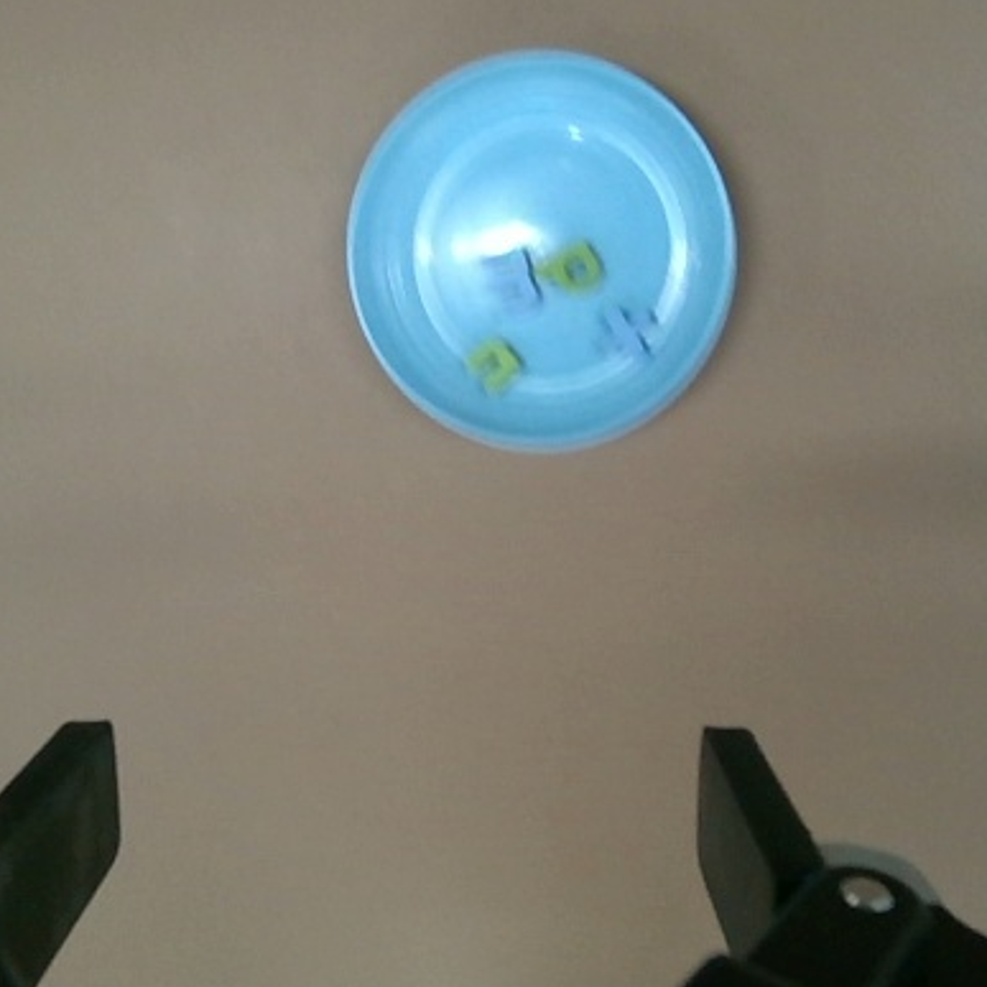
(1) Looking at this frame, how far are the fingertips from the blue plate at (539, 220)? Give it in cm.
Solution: 39.7 cm.
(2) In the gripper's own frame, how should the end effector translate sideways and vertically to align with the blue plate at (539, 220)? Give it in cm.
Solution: 4.6 cm to the right and 13.0 cm up.
